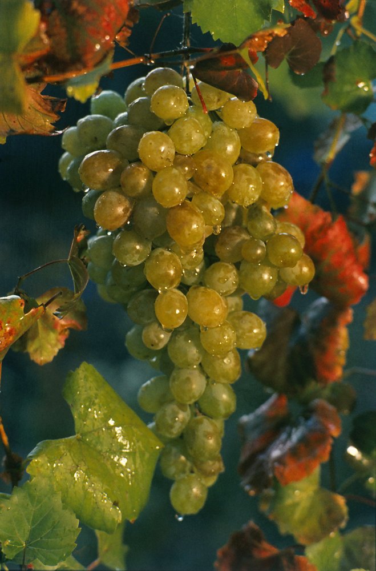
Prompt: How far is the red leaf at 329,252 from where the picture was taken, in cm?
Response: About 44.4 centimetres from the camera.

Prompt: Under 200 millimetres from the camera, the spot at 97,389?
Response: Nope

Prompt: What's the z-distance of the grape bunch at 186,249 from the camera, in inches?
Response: Close to 13.5 inches.

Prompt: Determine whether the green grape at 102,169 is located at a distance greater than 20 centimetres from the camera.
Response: Yep

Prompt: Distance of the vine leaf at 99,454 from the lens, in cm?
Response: It's roughly 36.8 centimetres from the lens.

